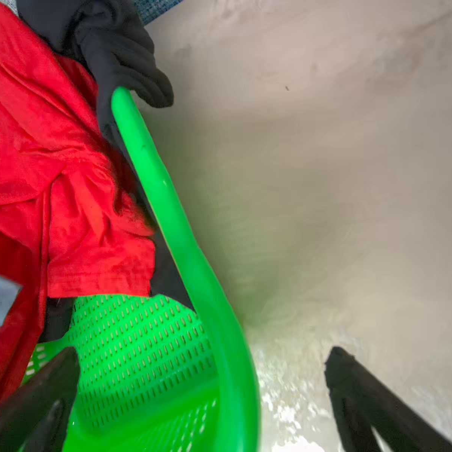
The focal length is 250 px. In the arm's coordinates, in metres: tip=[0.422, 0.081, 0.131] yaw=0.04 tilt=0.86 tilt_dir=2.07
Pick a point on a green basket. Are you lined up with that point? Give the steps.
Green basket: at (167, 394)
Spot straight below the gripper: (216, 360)
Offset right in the image ≈ -0.089 m
Offset up in the image ≈ -0.047 m
Image right, in the arm's axes = (cos(yaw), sin(yaw)) = (cos(0.04), sin(0.04)) = (0.999, 0.040)
Image up, in the arm's axes = (-sin(yaw), cos(yaw)) = (-0.040, 0.999)
Move = offset right × image right + offset up × image up = -0.089 × (0.999, 0.040) + (-0.047) × (-0.040, 0.999) = (-0.087, -0.051) m
Goal = tip + move = (0.422, 0.081) + (-0.087, -0.051) = (0.335, 0.030) m
Length of the move = √((-0.087)² + (-0.051)²) = 0.101 m
Lined up (within 0.02 m)? 0.101 ≥ 0.02, so no
